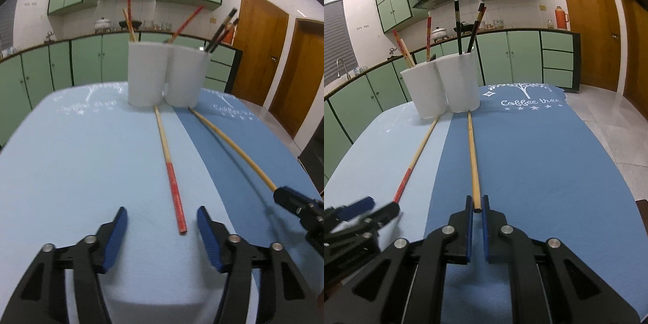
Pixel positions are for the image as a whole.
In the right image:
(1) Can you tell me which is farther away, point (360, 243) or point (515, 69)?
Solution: Point (515, 69).
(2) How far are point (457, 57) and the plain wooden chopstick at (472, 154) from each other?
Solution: 18.2 cm.
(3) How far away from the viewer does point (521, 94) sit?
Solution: 33.8 cm.
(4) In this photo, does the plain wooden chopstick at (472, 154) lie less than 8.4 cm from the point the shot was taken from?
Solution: No.
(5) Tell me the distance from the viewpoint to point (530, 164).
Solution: 18.3 cm.
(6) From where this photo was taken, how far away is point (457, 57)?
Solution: 22.2 cm.
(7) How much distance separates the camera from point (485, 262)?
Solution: 11.1 cm.
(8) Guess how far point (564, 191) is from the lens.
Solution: 14.9 cm.
